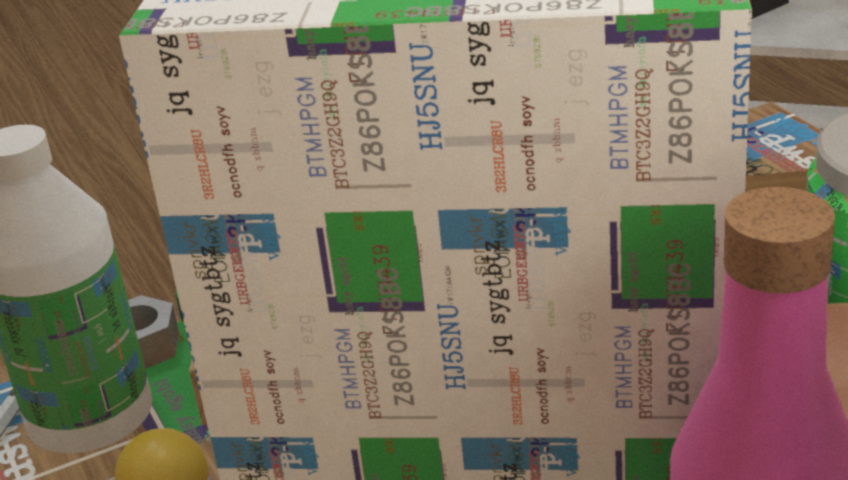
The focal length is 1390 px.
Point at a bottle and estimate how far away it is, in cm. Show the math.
Location: (63, 306)
Edge pixels: (14, 126), (95, 448)
Size in pixels = √((95 − 14)² + (448 − 126)²) = 332 px
Actual size ≈ 16.6 cm
Distance from the camera = focal length × actual size ÷ size in pixels = 1390 × 16.6 ÷ 332 = 69.5 cm
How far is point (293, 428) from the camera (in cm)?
49.5
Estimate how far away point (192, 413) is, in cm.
71.1
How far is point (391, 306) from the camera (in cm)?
46.1
